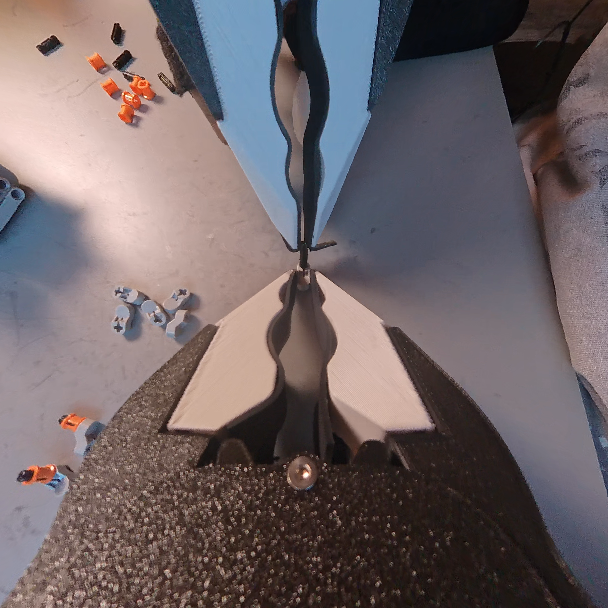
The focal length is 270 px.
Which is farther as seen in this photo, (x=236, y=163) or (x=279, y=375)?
(x=236, y=163)

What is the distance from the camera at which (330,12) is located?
8.9 cm

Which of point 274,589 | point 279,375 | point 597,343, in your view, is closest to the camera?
point 274,589

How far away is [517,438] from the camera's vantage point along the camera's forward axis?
136 millimetres

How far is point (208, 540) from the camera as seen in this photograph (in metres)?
0.044

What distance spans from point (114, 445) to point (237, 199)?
14.4 centimetres

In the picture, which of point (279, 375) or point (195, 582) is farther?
point (279, 375)

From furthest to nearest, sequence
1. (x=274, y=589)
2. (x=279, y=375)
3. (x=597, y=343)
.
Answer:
1. (x=597, y=343)
2. (x=279, y=375)
3. (x=274, y=589)

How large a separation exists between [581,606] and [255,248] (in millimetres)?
160

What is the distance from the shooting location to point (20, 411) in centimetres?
13.8

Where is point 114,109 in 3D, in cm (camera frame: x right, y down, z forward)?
(-12.7, -13.1, 18.2)

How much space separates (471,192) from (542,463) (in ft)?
0.514

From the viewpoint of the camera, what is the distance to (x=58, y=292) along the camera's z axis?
152mm

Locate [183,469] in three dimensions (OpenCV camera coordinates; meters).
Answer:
(-0.025, 0.035, 0.057)

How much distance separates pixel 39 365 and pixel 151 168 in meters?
0.129

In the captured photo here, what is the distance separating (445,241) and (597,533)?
16.1cm

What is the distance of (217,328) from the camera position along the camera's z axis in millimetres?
96

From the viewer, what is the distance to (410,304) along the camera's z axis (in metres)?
0.152

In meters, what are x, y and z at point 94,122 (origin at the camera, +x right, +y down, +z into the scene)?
(-0.138, -0.120, 0.179)

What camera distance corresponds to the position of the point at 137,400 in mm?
71

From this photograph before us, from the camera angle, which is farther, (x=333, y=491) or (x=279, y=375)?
(x=279, y=375)

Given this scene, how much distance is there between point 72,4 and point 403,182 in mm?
282

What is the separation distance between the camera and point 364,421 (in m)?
0.066
